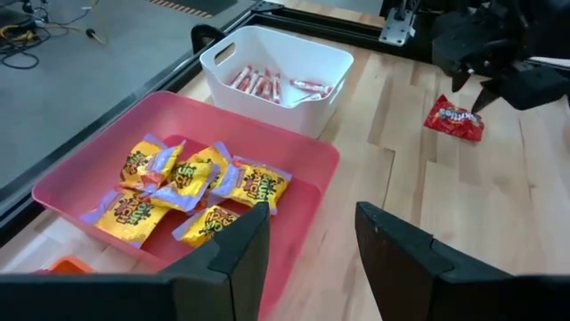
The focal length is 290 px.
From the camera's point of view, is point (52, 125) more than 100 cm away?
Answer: yep
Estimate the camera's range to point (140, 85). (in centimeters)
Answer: 194.4 cm
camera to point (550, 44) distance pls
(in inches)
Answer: 10.5 in
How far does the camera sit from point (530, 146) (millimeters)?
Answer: 432 mm
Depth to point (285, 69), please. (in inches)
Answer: 19.5 in
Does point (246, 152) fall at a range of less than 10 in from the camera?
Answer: nope
